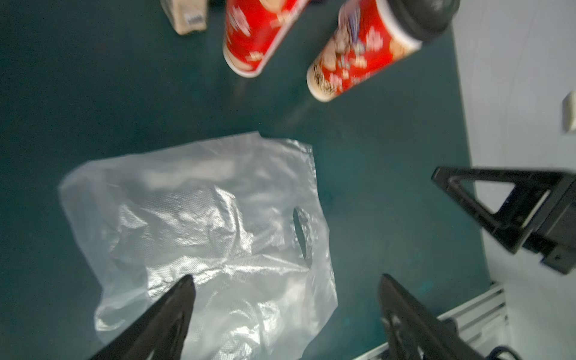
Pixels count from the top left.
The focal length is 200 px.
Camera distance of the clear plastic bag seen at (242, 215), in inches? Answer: About 10.6 in.
